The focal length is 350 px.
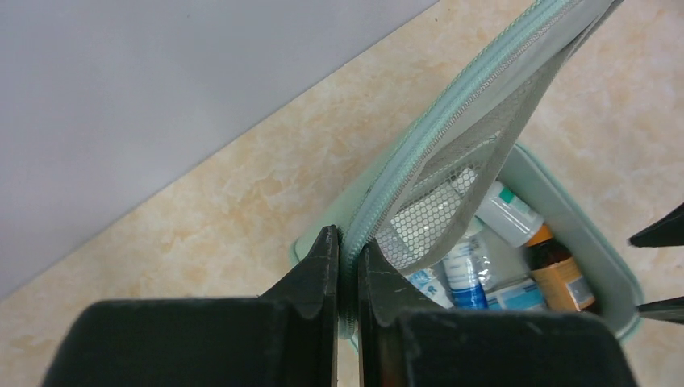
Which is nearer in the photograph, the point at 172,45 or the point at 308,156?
the point at 172,45

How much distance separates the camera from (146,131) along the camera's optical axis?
1.148 feet

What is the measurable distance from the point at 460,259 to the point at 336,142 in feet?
0.68

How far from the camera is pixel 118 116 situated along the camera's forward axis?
12.37 inches

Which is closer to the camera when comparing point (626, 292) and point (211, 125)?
point (626, 292)

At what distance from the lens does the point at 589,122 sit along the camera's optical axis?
0.45 meters

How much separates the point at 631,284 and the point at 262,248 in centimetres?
38.0

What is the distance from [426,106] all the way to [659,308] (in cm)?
31.3

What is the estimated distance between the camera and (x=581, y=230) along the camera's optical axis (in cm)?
34.3

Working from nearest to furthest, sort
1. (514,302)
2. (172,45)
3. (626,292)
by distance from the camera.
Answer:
1. (172,45)
2. (626,292)
3. (514,302)

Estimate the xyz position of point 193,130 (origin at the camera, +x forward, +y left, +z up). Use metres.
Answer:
(0.394, 0.175, 0.072)

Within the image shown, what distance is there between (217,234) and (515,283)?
35.1cm

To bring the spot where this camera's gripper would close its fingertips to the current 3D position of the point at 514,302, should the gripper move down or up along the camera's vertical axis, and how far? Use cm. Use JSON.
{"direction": "down", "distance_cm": 9.9}

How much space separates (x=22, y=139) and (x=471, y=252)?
0.42 meters

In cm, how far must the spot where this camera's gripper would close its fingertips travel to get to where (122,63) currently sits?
25.2

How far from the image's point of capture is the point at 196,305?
35 mm

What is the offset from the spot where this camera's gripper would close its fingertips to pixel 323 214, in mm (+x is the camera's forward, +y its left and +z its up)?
(270, 29, -6)

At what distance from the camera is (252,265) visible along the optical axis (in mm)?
415

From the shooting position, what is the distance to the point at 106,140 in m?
0.33

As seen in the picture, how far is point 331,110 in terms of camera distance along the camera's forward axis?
0.46 metres

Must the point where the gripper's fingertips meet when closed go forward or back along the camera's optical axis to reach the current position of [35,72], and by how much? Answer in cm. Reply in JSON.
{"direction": "forward", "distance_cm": 9.0}

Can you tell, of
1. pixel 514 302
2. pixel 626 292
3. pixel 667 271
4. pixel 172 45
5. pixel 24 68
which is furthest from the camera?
pixel 667 271

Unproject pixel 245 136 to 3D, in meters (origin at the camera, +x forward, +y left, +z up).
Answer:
(0.455, 0.134, 0.074)

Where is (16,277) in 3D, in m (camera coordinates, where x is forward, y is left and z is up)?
(0.398, 0.382, -0.097)

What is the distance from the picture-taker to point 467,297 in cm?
36.0

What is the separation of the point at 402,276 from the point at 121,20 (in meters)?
0.28

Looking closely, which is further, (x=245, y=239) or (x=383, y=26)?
(x=383, y=26)
